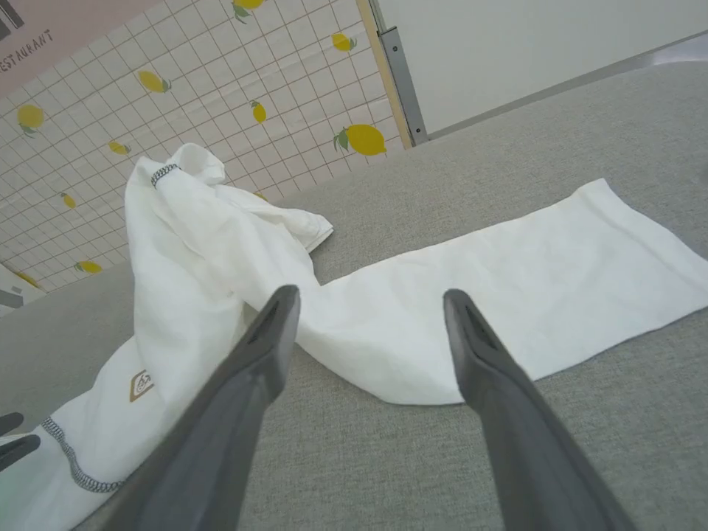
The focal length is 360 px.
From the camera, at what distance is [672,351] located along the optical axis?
6.12 inches

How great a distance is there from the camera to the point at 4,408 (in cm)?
31.0

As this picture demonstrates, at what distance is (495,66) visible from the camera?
0.921 metres

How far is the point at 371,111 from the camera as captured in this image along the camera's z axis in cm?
83.2

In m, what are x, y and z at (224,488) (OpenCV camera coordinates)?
(-0.022, 0.038, 0.061)

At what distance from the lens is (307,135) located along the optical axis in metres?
0.866

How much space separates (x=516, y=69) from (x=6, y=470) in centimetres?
116.1

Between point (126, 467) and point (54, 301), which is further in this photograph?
point (54, 301)

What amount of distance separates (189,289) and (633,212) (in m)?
0.286

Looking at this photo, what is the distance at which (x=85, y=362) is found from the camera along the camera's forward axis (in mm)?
306

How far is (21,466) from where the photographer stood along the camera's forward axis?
0.806 ft

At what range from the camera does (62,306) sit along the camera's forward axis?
43.2 centimetres

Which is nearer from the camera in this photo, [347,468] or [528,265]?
[347,468]

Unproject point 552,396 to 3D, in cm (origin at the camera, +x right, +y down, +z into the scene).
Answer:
(9.0, 6.0, 16.2)

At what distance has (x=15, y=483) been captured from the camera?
0.776 feet

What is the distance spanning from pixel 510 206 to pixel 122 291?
39.1cm

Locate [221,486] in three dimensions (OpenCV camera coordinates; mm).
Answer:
(-22, 37, 60)

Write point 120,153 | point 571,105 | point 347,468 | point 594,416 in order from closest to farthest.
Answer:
1. point 594,416
2. point 347,468
3. point 571,105
4. point 120,153

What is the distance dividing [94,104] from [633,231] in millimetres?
1026

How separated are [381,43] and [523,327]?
0.798 metres

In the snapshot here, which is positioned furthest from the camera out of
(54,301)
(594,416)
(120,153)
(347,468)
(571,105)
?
(120,153)

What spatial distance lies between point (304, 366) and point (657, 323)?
0.187 meters

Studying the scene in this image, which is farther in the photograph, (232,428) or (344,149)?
(344,149)
